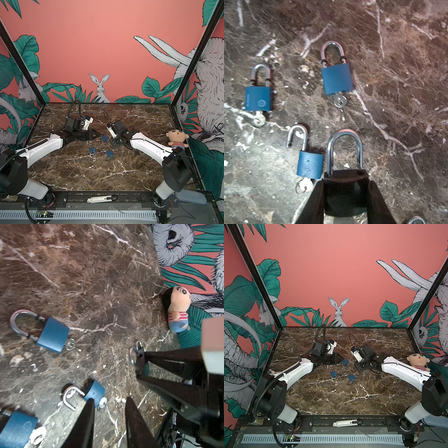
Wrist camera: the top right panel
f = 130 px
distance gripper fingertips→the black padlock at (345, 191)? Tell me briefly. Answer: I'd put it at 10 millimeters.
